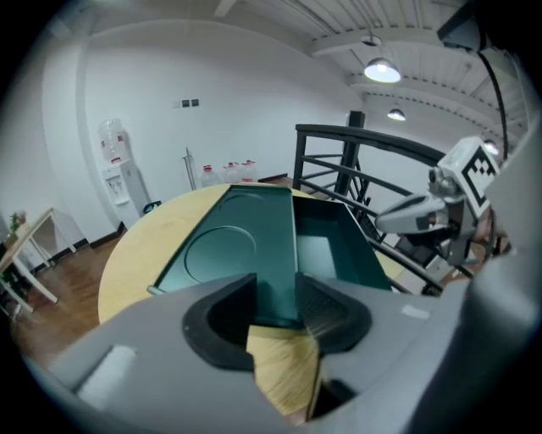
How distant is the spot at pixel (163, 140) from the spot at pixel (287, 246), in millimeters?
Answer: My estimate is 1768 mm.
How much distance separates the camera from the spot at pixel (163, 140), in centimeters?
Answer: The depth is 103.8 cm.
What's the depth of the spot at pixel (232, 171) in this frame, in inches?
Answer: Around 64.1 in.
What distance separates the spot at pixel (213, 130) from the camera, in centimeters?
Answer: Its depth is about 133.3 cm.
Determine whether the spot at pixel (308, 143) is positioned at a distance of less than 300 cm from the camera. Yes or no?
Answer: Yes
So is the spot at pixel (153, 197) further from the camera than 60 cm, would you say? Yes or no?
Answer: Yes
